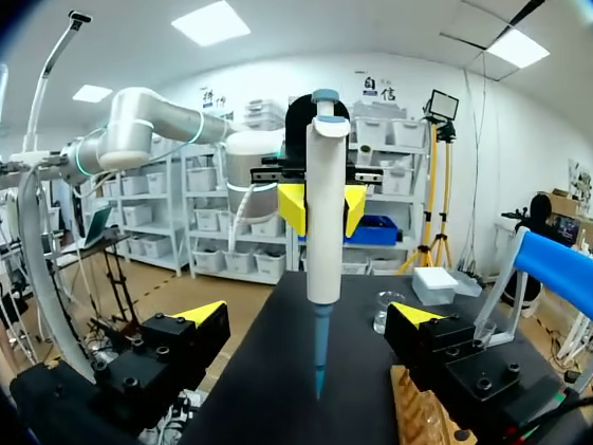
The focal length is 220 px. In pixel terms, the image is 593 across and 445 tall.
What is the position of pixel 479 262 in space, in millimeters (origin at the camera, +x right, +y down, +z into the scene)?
(2280, 496, 2068)

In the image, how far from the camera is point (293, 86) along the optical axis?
2196mm

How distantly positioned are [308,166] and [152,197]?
2.72 metres

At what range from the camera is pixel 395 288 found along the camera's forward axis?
2.061 feet

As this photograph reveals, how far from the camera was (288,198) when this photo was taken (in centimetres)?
15.2

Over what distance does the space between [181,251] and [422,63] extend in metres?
3.67

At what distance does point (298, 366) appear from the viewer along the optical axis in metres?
0.35

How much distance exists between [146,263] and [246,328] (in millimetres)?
2112

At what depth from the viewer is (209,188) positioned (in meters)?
2.10

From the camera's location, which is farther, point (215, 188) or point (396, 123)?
point (215, 188)

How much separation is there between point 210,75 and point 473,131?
3357 millimetres

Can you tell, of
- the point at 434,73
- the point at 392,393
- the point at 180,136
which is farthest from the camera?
the point at 434,73

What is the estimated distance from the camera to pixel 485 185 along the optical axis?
190.8 cm

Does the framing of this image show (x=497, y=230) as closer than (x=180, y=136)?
No

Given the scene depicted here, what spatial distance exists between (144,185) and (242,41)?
86.89 inches

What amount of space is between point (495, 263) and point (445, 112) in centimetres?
212.2

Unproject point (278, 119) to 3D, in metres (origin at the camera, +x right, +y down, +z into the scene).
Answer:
(-0.181, -0.980, 1.976)

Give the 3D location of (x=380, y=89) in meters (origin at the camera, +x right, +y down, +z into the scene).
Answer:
(0.889, -1.466, 2.004)

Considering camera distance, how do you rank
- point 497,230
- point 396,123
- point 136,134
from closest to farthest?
point 136,134, point 396,123, point 497,230

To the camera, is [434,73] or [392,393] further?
[434,73]

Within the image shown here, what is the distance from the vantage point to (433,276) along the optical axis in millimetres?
544

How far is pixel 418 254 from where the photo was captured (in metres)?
1.68

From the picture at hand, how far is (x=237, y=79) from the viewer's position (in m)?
2.31
